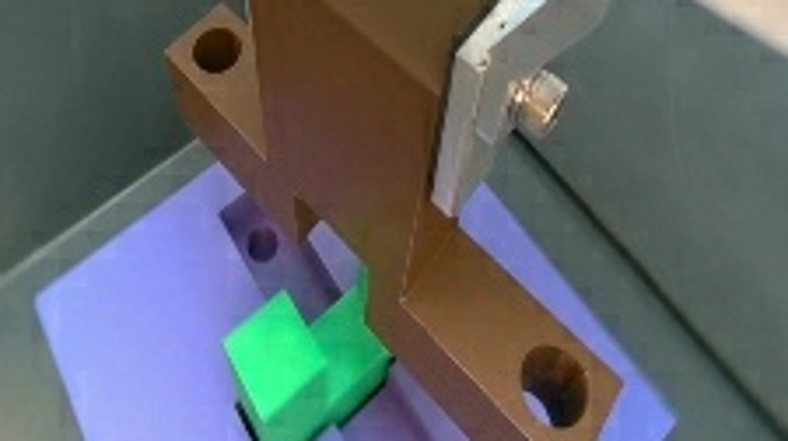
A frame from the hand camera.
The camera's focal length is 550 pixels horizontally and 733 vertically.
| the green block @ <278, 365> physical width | 3.3 cm |
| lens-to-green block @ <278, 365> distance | 21.1 cm |
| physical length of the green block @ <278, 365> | 5.6 cm |
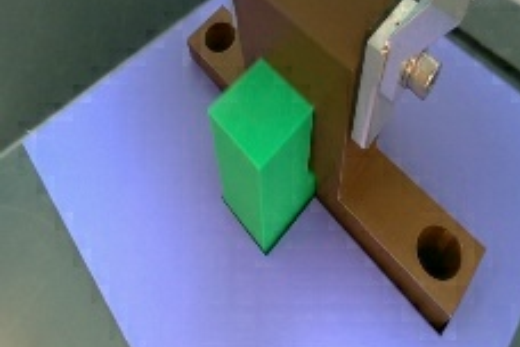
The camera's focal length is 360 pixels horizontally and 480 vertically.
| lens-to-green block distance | 13.7 cm |
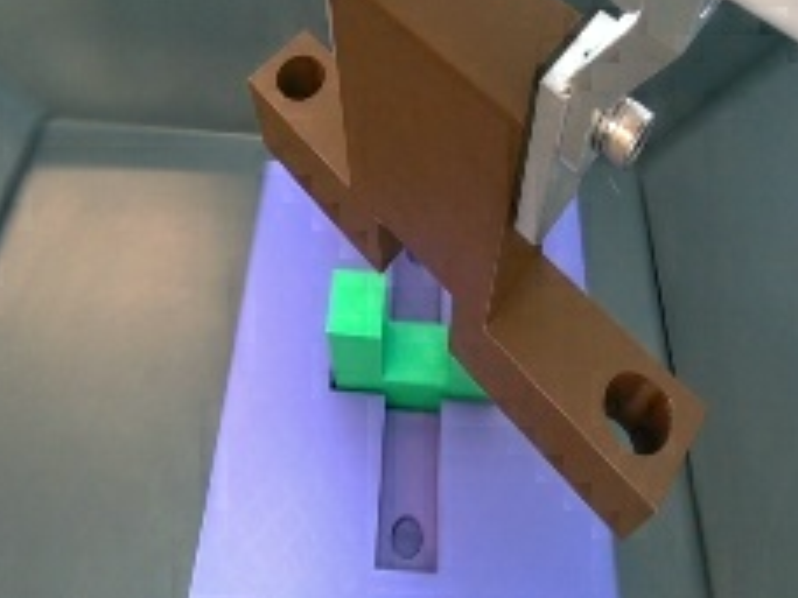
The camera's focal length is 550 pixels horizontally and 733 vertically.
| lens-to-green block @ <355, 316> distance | 29.7 cm |
